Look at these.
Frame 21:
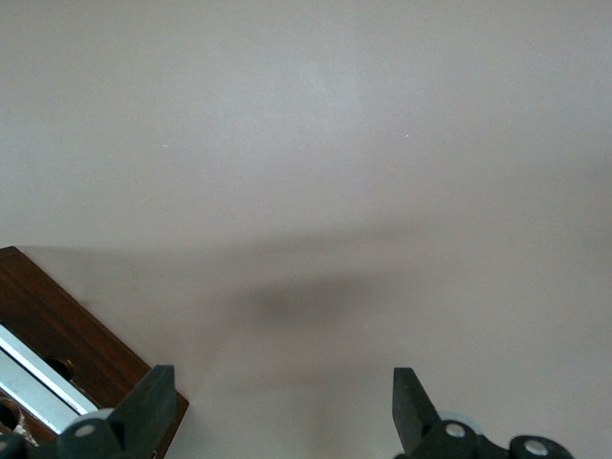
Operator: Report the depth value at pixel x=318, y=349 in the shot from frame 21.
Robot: Approx. 59.0 cm.
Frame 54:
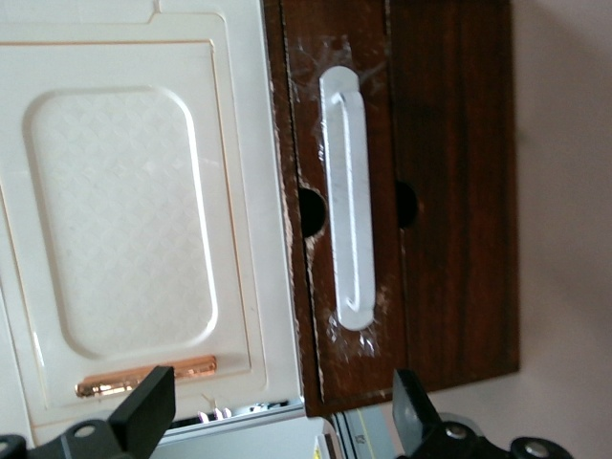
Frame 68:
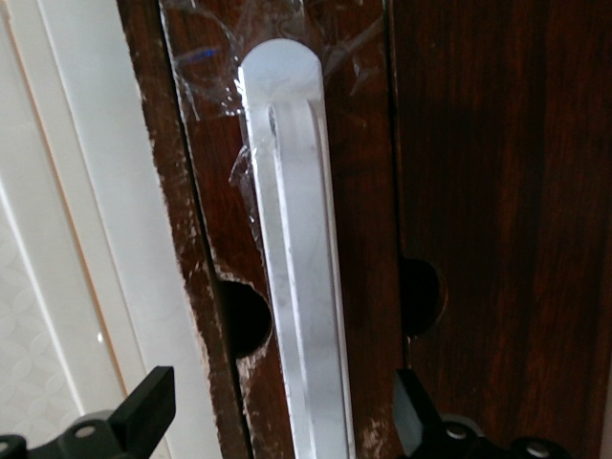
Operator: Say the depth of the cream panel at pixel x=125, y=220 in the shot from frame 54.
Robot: Approx. 28.1 cm.
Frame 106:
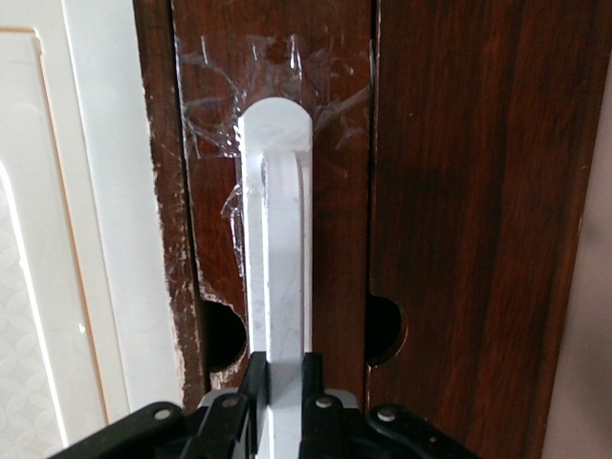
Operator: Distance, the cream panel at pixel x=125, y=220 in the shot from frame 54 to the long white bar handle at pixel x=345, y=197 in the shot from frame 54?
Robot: Approx. 16.8 cm.
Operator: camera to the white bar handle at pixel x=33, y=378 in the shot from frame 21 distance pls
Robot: Approx. 40.4 cm.
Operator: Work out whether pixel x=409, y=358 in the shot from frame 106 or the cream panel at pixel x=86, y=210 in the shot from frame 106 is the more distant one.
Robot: Pixel x=409, y=358 in the shot from frame 106.
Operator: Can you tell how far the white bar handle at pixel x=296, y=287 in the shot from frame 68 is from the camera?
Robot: Approx. 15.3 cm.
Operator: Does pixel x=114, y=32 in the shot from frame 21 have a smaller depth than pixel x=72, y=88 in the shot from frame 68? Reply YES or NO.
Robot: NO.
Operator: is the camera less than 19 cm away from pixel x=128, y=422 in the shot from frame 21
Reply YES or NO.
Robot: YES.
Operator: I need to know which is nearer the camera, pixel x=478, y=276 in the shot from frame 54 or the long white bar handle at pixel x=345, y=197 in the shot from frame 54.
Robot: The long white bar handle at pixel x=345, y=197 in the shot from frame 54.
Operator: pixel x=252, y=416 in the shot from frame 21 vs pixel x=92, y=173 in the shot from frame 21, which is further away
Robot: Pixel x=252, y=416 in the shot from frame 21.
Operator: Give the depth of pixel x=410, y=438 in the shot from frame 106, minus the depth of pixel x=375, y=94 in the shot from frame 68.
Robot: -5.0 cm.
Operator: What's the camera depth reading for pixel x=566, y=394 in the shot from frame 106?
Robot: Approx. 21.2 cm.
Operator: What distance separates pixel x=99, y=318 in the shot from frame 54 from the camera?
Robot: Approx. 28.9 cm.
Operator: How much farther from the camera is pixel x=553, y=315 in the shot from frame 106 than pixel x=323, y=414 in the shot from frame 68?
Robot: 3.3 cm.
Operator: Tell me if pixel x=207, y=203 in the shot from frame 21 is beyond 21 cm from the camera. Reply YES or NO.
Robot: YES.
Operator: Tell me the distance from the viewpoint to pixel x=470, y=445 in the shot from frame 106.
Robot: Approx. 22.2 cm.
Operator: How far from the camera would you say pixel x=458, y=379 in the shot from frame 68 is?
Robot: Approx. 19.1 cm.
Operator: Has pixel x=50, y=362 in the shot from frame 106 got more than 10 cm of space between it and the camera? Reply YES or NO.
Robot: YES.
